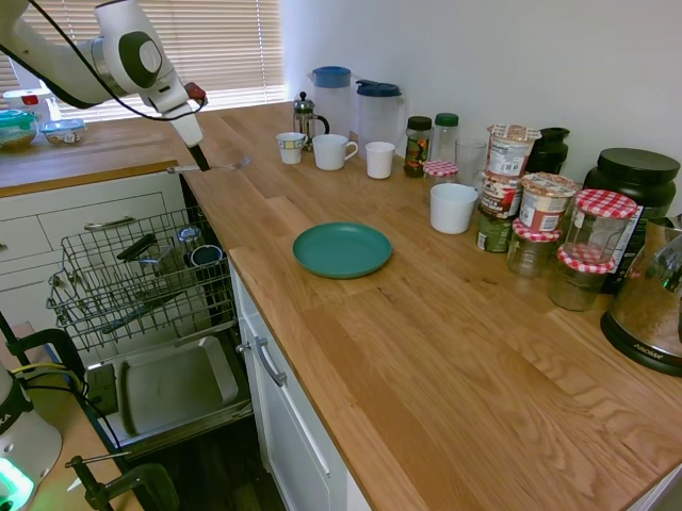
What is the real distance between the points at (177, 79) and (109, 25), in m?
0.141
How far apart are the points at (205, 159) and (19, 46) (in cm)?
38.6
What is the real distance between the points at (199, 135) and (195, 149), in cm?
9.9
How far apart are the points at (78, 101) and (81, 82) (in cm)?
4.4
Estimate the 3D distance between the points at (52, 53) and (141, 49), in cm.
13.5
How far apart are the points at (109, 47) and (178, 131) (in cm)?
17.5
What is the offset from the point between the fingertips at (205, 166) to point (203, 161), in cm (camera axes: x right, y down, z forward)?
0.2, -0.7, -2.2
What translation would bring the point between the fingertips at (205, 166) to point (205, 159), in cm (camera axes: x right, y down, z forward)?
0.7, -1.2, -2.2
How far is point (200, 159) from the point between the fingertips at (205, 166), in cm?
3.0
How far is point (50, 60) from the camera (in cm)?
65.8
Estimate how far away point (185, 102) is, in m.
0.795
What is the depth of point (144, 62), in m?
0.695
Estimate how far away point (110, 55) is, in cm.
66.4
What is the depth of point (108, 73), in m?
0.677
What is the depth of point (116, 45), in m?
0.663
